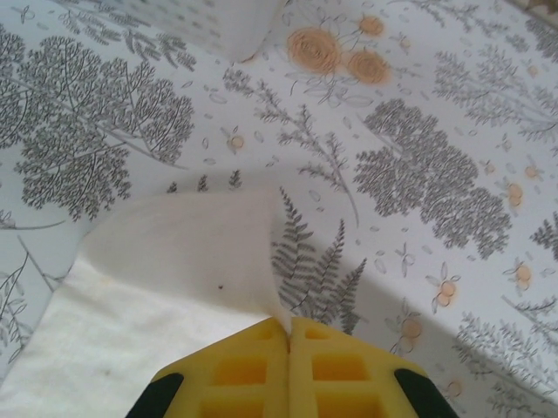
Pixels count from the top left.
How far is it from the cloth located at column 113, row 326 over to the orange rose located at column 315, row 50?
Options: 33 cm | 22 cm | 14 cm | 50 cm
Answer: 22 cm
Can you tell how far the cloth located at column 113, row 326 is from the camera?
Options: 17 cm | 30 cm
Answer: 17 cm
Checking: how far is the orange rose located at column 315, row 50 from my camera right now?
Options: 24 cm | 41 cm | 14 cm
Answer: 24 cm
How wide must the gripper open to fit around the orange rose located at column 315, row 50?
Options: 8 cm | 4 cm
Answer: 4 cm
